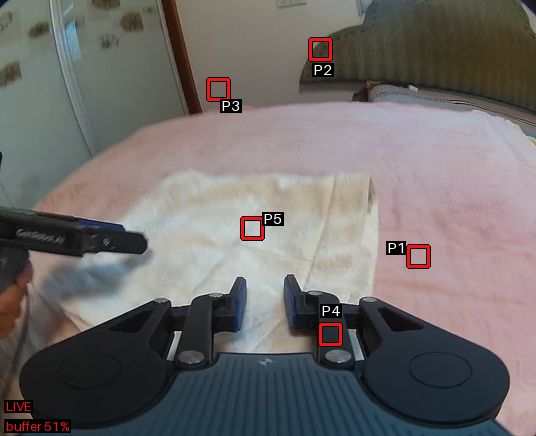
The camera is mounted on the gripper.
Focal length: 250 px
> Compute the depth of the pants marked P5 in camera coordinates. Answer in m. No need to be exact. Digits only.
0.20
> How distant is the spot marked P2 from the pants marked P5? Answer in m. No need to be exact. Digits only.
1.37
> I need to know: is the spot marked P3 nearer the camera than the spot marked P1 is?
No.
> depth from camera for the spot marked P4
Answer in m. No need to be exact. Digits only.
0.07
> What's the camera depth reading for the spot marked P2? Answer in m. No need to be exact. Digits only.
1.11
